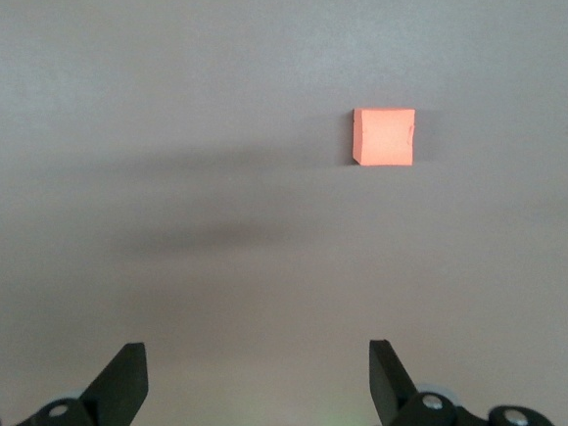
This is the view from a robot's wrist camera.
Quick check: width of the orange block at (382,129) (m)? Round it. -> Something like 0.07 m.
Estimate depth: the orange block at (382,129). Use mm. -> The orange block at (382,129) sits about 431 mm away.
